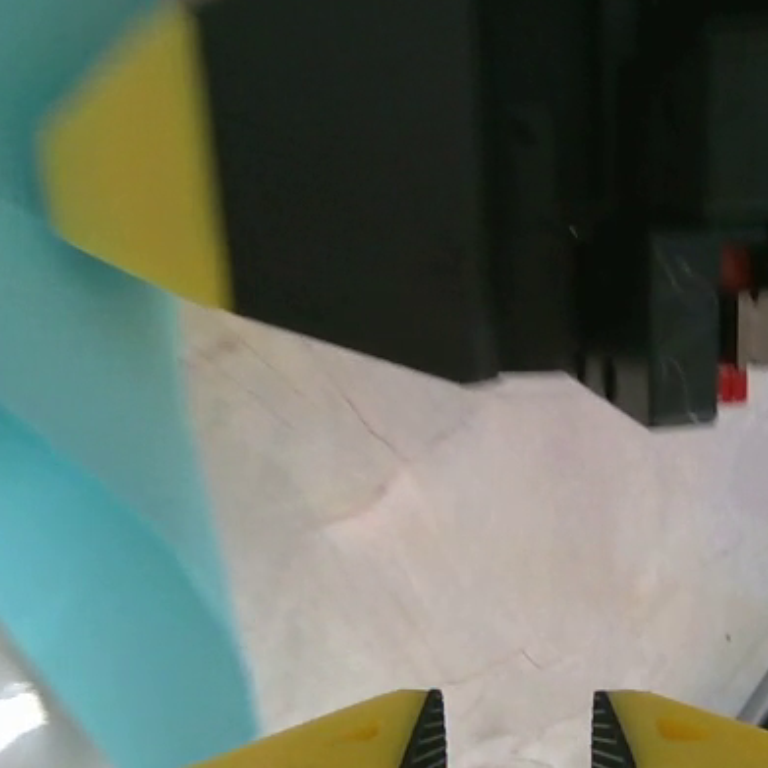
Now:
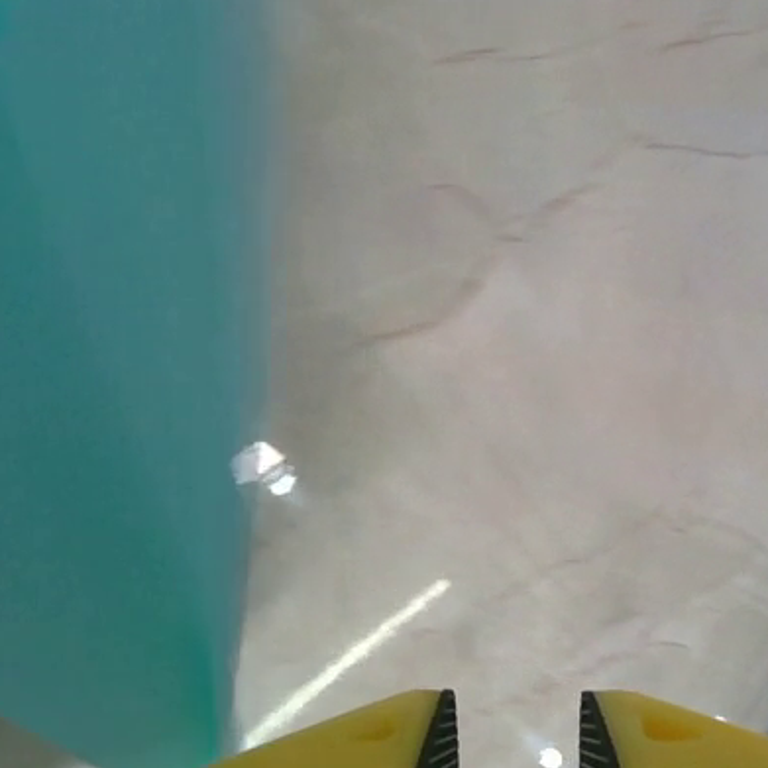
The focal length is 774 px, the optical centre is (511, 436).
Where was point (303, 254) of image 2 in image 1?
[281, 473]
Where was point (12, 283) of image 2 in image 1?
[133, 492]
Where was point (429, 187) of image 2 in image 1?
[357, 432]
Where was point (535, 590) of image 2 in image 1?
hidden
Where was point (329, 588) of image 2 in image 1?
[278, 683]
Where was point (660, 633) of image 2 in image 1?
[527, 751]
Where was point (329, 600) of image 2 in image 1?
[278, 692]
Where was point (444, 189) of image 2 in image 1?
[367, 433]
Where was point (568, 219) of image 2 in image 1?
[447, 446]
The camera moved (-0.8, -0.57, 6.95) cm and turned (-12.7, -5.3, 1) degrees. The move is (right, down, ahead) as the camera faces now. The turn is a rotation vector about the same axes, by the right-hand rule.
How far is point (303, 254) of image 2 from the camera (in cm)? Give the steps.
Match in image 1: (281, 473)
Lens distortion: small
With the camera's turn undone = (281, 473) rotated by (12.7, 5.3, -1) degrees = (354, 304)
Shift in x = 354 − 303 = 51 px
Pixels from centre = 354 − 511 = -157 px
Depth = (focal length × move right − pixels from centre × move ahead) / shift = (774 × (-0.8) − (-157) × 6.95) / 51 = (-619.2 − (-1091.15)) / 51 = 471.95 / 51 = 9.3 cm
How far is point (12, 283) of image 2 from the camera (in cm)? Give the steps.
Match in image 1: (133, 492)
Lens distortion: small
With the camera's turn undone = (133, 492) rotated by (12.7, 5.3, -1) degrees = (215, 326)
Shift in x = 215 − 12 = 203 px
Pixels from centre = 215 − 511 = -296 px
Depth = (focal length × move right − pixels from centre × move ahead) / shift = (774 × (-0.8) − (-296) × 6.95) / 203 = (-619.2 − (-2057.2)) / 203 = 1438 / 203 = 7.1 cm
